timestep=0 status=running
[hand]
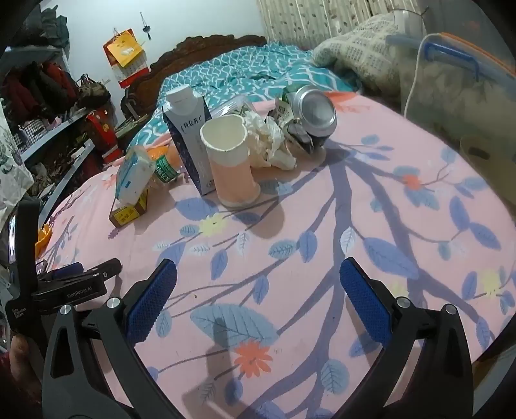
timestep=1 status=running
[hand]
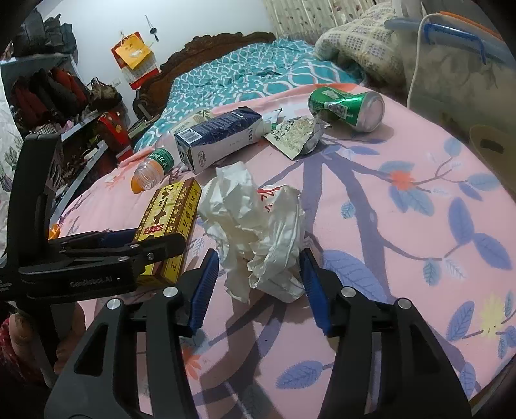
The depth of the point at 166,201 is 8 in.
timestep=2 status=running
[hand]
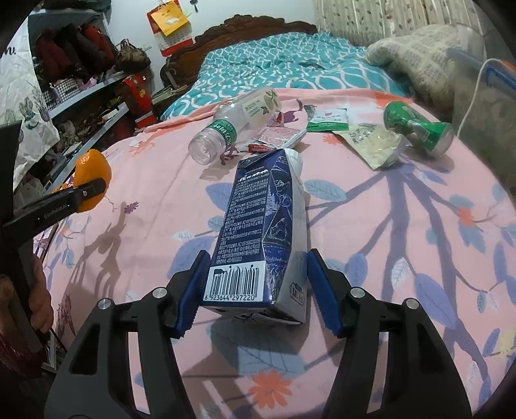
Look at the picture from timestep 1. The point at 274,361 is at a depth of 4 in.
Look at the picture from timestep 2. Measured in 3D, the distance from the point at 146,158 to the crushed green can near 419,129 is 18 in.
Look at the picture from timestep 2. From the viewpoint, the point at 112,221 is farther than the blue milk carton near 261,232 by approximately 5 in.
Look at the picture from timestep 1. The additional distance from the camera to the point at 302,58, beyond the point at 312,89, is 12 in.
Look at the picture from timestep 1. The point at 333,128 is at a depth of 10 in.
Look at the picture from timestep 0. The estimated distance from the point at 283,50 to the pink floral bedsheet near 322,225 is 78 in.
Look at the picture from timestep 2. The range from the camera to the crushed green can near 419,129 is 7 in.
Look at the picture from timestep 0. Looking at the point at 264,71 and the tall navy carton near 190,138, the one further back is the point at 264,71.
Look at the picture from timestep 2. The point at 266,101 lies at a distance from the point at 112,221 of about 12 in.
